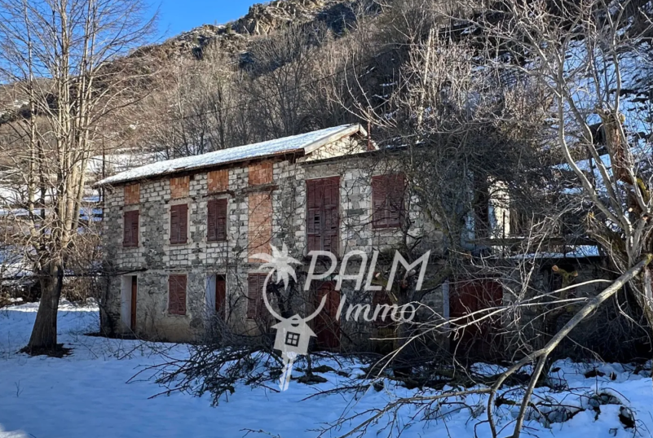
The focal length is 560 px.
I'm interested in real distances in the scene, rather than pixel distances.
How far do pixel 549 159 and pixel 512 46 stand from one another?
15.5ft

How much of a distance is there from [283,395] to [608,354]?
5993 millimetres

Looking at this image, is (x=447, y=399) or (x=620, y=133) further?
(x=447, y=399)

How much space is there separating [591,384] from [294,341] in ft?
17.6

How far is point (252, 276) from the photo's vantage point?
50.4ft

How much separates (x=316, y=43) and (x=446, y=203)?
24944mm

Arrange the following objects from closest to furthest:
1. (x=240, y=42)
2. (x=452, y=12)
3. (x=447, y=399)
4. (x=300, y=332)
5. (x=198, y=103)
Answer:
1. (x=452, y=12)
2. (x=447, y=399)
3. (x=300, y=332)
4. (x=198, y=103)
5. (x=240, y=42)

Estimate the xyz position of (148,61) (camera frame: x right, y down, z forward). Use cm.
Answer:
(-503, -446, 1618)

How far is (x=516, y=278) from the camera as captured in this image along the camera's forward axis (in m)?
7.76

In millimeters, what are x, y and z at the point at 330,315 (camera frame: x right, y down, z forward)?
(106, 2399, 13857)

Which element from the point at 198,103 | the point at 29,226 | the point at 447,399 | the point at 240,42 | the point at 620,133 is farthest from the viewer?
the point at 240,42

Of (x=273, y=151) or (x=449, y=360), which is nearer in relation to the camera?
(x=449, y=360)

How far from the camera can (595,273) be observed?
1063cm

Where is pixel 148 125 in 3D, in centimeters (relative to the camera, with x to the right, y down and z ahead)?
(-537, -282, 1724)

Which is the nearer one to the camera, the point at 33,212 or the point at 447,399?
the point at 447,399

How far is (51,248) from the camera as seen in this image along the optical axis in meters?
14.2

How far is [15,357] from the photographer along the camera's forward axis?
13.7 meters

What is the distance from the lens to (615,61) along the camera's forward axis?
12.3ft

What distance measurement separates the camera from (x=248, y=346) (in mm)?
9807

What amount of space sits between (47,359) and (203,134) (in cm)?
1923

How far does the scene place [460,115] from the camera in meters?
11.1

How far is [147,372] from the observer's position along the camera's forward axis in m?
10.8

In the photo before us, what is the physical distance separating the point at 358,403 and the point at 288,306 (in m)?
3.47
